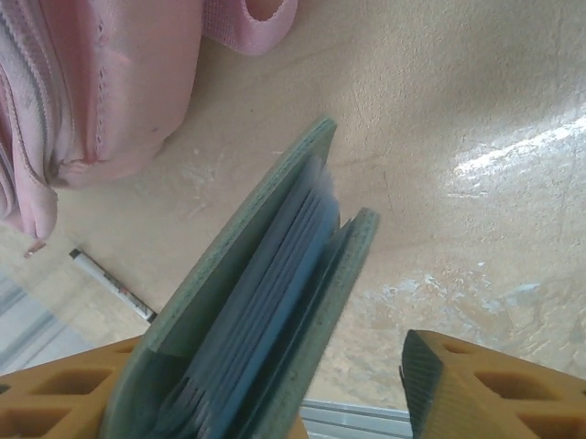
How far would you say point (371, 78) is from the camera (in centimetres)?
12.1

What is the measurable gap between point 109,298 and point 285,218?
422 millimetres

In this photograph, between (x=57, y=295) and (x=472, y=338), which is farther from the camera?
(x=57, y=295)

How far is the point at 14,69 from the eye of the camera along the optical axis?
0.323ft

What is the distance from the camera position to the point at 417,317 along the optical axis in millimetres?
190

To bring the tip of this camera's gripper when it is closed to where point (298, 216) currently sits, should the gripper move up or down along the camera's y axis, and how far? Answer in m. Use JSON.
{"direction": "up", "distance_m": 0.034}

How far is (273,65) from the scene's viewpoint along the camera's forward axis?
0.134 metres

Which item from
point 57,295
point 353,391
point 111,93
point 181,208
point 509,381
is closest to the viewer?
point 509,381

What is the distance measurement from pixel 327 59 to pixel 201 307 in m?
0.098

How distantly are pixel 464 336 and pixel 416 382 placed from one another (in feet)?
0.380

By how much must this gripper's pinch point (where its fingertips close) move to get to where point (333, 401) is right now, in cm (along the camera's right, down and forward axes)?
(3.7, 12.8, 21.9)

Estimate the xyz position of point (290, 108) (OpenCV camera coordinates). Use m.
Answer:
(0.000, -0.043, 0.143)

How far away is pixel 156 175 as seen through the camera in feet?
0.705

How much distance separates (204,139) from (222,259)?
0.127m

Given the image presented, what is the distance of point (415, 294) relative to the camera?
179mm

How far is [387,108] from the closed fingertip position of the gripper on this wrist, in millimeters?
85

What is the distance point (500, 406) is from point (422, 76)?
9.4cm

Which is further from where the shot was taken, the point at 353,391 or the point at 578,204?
the point at 353,391

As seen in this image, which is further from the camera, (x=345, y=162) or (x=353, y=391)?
(x=353, y=391)

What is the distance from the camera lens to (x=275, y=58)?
132 millimetres

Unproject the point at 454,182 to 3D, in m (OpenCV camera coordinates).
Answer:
(0.060, -0.013, 0.131)

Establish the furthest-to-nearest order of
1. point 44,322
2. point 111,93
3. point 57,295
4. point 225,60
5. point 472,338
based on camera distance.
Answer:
point 44,322, point 57,295, point 472,338, point 225,60, point 111,93

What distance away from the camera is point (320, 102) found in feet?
0.444

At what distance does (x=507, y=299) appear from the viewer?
15.5 cm

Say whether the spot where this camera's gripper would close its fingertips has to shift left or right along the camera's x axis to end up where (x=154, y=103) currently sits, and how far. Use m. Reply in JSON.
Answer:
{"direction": "left", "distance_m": 0.048}

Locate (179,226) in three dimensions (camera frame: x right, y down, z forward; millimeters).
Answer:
(-74, 6, 240)

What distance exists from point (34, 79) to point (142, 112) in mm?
31
